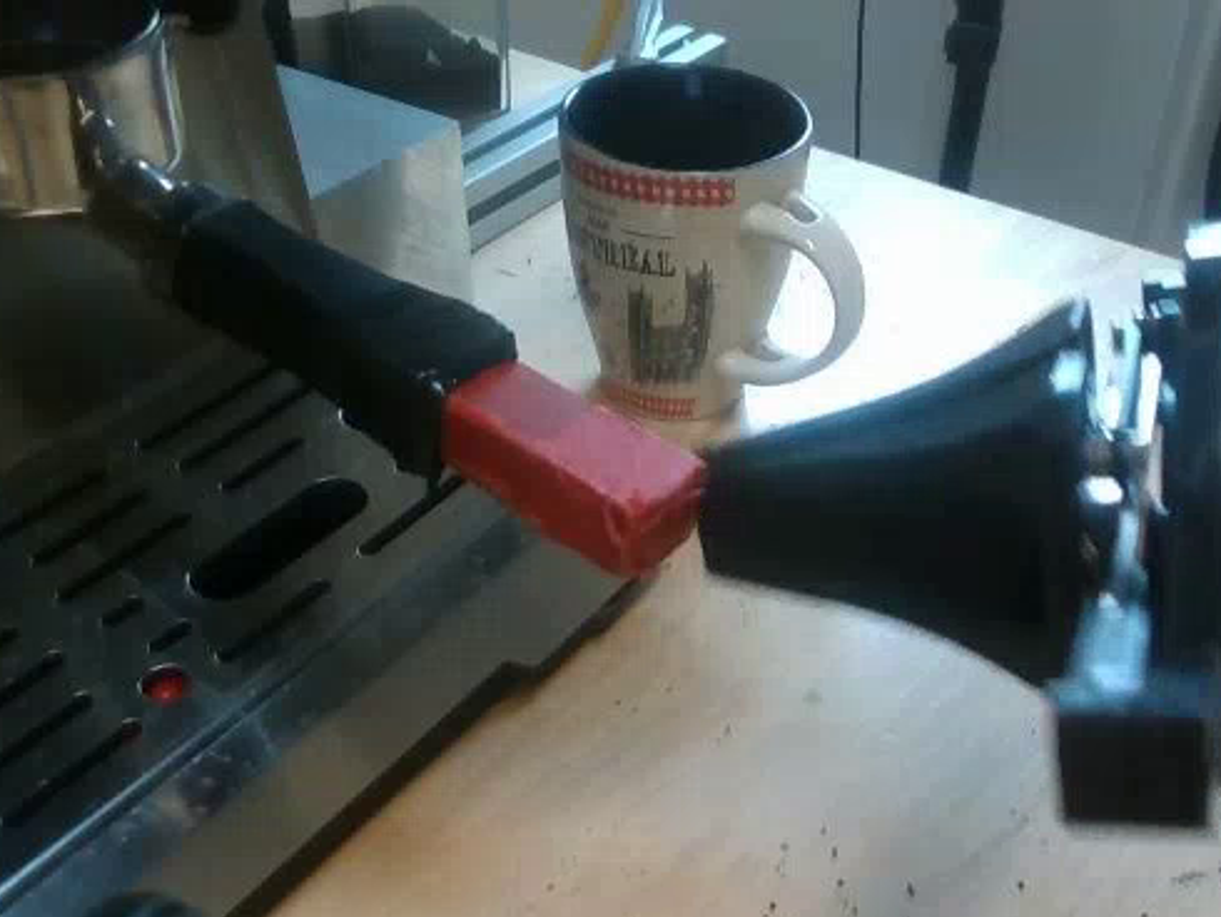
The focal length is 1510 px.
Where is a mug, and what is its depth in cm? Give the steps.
Pixel: (664, 275)
Opposite edges: (666, 66), (745, 383)
Span in the image = sqrt((745 - 666)**2 + (383 - 66)**2) = 327 px
Actual span ~ 10.8 cm
Depth = focal length * actual span / span in the image = 1510 * 10.8 / 327 = 49.9 cm
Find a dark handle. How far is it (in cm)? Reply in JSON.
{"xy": [387, 347], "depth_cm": 28.5}
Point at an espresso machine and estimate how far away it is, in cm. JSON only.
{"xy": [175, 624], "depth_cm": 36.9}
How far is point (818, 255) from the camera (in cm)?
48.1
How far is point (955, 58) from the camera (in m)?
1.052
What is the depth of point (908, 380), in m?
0.556
